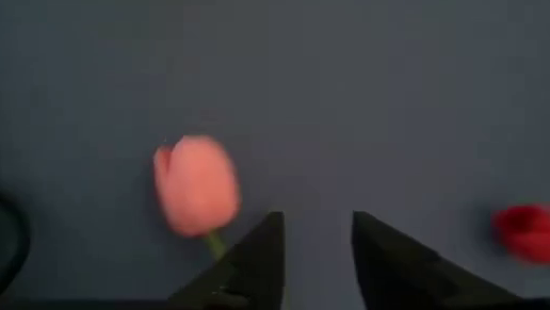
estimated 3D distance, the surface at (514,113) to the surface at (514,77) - 2.6 centimetres
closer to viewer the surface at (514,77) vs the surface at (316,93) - the surface at (316,93)
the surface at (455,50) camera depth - 22.9 centimetres
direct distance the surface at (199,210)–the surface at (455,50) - 19.7 centimetres
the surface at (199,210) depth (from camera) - 15.6 centimetres
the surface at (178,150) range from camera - 16.1 centimetres
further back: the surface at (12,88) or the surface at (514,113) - the surface at (514,113)
